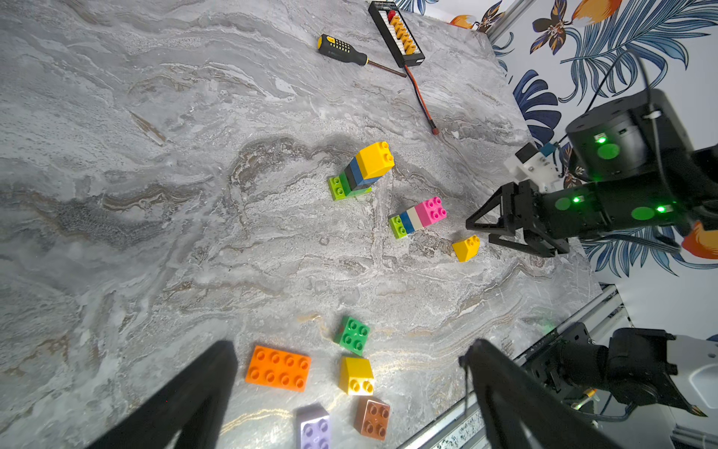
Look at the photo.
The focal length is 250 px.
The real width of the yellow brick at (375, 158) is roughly 4.1 cm.
